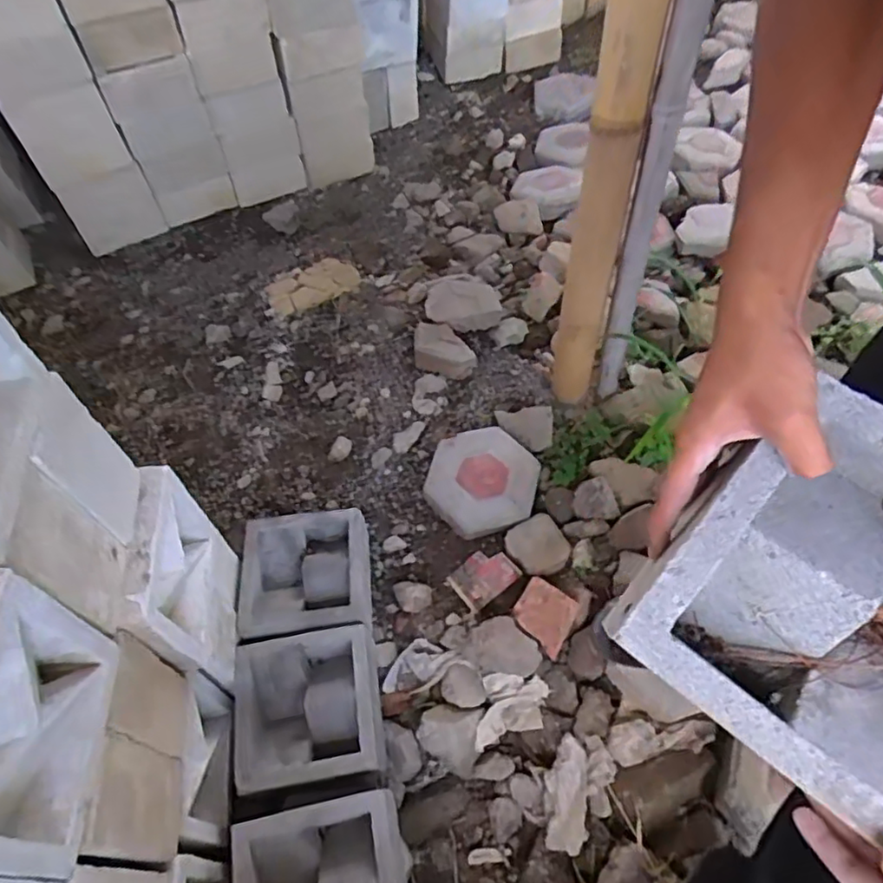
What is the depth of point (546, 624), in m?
1.016
